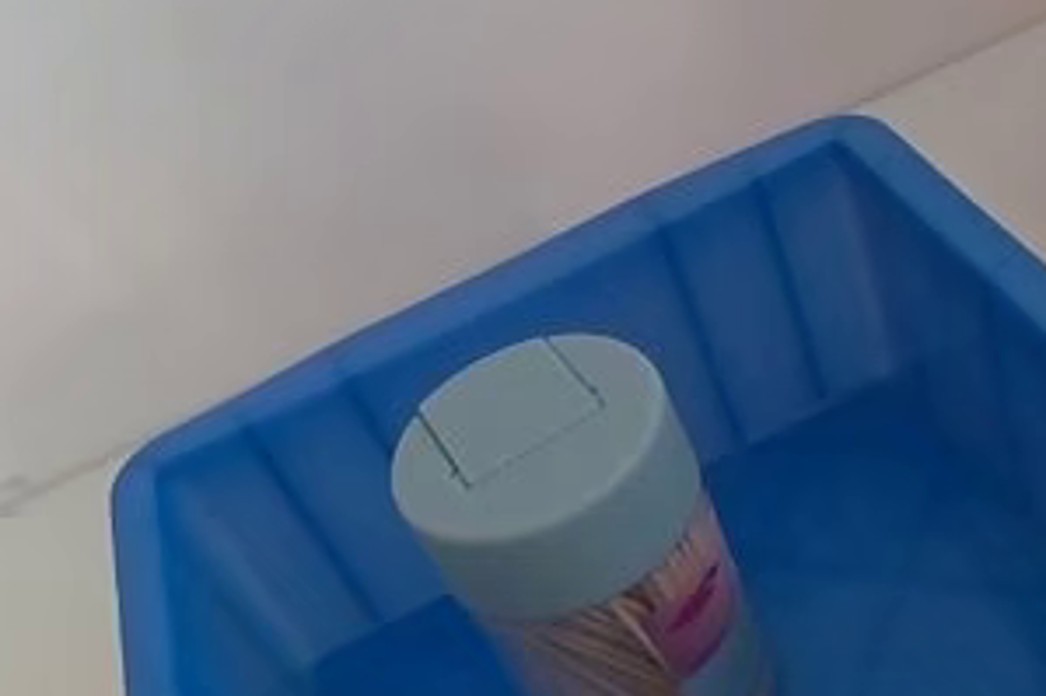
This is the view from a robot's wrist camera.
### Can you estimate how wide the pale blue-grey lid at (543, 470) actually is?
4.0 centimeters.

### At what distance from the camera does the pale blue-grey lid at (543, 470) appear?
19.6 centimeters.

